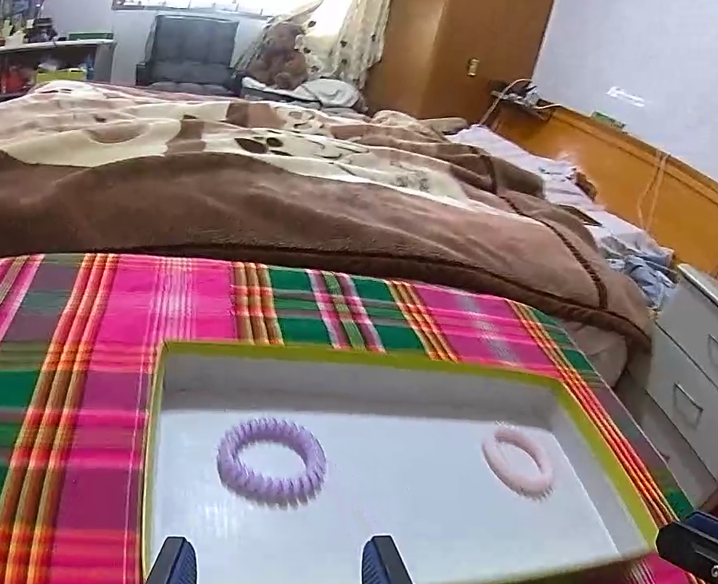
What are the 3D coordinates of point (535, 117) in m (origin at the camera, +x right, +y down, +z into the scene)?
(0.829, -0.852, 2.105)

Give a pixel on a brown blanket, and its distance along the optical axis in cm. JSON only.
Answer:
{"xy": [208, 199], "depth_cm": 72.3}

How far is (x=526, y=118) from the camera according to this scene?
2.16 meters

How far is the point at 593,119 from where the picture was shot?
1.79 m

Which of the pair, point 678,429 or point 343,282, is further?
point 678,429

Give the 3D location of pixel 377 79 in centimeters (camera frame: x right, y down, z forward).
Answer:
(14.6, -127.2, 273.0)

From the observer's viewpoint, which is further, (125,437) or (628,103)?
(628,103)

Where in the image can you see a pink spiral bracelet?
(517, 462)

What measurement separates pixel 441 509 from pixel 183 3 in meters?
3.03

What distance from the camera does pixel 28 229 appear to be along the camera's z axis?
0.56 m

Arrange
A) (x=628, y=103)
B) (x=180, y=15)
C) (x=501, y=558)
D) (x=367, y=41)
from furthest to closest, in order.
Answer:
(x=367, y=41), (x=180, y=15), (x=628, y=103), (x=501, y=558)

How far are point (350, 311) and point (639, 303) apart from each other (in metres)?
0.94

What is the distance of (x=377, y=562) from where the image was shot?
0.10 m

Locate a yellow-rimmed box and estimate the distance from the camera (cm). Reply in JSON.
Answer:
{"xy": [428, 482], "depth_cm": 25.6}

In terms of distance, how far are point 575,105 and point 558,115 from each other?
0.11 meters

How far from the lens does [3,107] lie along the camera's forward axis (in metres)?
0.88

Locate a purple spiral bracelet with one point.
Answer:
(271, 462)

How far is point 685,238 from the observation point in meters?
1.34

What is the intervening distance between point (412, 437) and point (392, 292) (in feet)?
0.64

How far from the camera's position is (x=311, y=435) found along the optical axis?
252 millimetres

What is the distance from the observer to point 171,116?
1.18 meters
